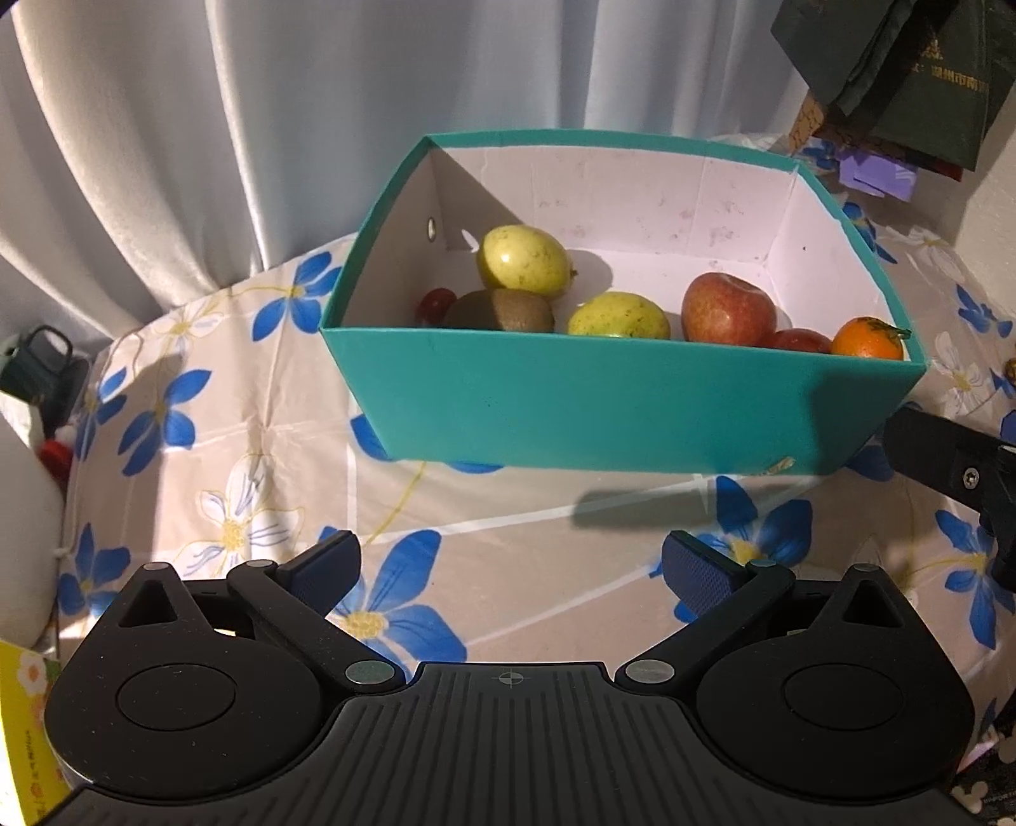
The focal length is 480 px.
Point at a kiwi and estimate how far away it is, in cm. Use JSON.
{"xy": [516, 311], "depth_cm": 28.4}
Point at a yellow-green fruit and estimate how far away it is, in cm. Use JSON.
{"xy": [611, 314], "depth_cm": 25.1}
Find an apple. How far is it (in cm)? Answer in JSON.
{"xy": [724, 308], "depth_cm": 25.5}
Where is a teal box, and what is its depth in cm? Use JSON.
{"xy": [647, 213], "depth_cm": 33.8}
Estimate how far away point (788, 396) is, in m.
0.186
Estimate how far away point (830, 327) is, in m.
0.260
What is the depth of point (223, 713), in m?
0.045
